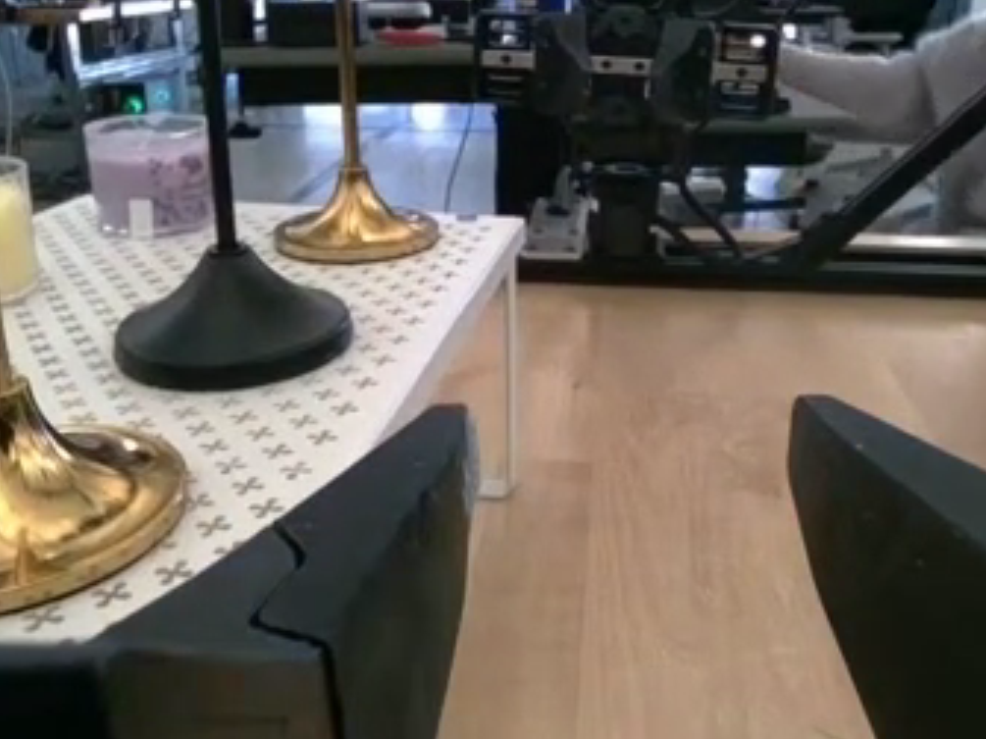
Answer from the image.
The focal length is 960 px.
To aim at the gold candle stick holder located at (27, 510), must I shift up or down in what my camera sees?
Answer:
To point right at the gold candle stick holder located at (27, 510), the image-frame shift for the gripper is down.
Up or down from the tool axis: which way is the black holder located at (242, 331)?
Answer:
To aim directly at the black holder located at (242, 331), the end effector must shift, in its own frame, down.
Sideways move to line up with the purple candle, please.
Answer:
I need to move sideways to line up with the purple candle, and the move is 168mm left.
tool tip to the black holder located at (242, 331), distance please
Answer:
The black holder located at (242, 331) sits 182mm from the gripper's fingertips.
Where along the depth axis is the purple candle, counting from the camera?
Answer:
From where the picture was taken, the purple candle is about 389mm away.
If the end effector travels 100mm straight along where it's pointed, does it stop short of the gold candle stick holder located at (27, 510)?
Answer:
No
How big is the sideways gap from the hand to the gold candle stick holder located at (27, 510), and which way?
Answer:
The lateral shift required before the jaws line up with the gold candle stick holder located at (27, 510) is 107mm left.
